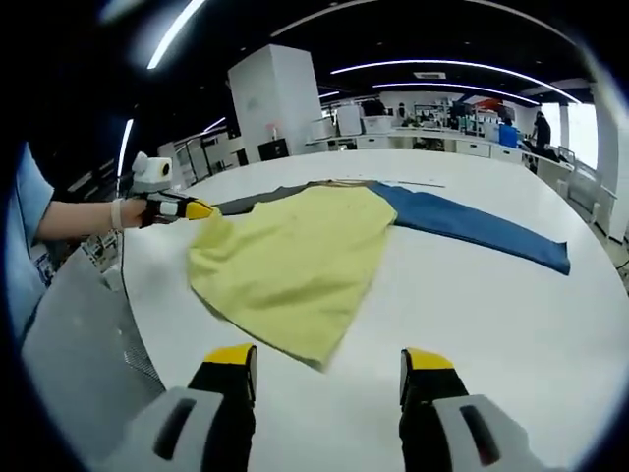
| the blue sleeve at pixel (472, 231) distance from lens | 243 mm. |
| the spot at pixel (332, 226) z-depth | 296 mm. |
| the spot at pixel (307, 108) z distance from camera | 2772 mm. |
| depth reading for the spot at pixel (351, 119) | 2130 mm. |
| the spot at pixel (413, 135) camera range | 1945 mm. |
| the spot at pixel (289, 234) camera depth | 300 mm. |
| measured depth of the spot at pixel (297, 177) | 662 mm. |
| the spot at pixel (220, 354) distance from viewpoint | 85 mm. |
